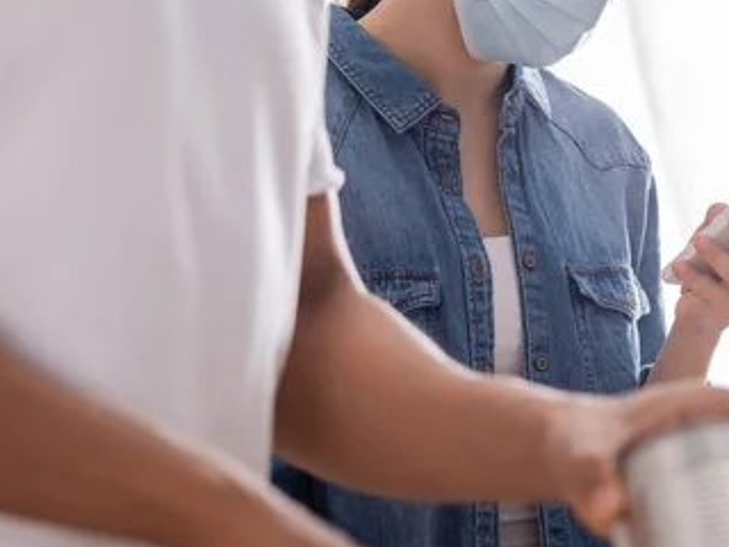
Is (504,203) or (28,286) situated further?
(504,203)

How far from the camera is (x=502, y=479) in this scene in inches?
33.6

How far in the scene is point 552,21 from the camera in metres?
1.71

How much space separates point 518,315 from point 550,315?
0.03 meters

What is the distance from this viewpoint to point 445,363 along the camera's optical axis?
35.9 inches

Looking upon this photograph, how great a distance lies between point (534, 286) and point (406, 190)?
148 mm

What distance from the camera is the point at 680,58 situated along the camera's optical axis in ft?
9.17

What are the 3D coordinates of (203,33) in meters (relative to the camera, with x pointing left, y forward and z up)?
(0.07, 0.77, 0.11)

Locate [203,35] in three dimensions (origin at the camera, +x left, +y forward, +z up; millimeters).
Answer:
(73, 769, 108)

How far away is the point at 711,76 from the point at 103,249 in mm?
2196

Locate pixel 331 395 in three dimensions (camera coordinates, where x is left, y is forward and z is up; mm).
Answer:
(18, 918, -66)

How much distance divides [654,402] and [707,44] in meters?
2.14

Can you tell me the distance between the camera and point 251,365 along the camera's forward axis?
793 mm

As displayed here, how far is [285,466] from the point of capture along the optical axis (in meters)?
1.47

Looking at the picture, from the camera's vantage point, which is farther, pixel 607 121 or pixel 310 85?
pixel 607 121

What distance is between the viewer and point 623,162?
1.75 metres

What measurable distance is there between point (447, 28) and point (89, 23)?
1.02 metres

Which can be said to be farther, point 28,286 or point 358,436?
point 358,436

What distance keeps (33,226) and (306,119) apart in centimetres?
20

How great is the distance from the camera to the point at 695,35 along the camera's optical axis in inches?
109

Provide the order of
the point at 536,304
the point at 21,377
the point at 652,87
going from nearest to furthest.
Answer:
the point at 21,377, the point at 536,304, the point at 652,87

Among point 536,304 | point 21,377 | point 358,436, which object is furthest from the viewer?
point 536,304

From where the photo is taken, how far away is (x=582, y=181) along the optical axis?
1.69m
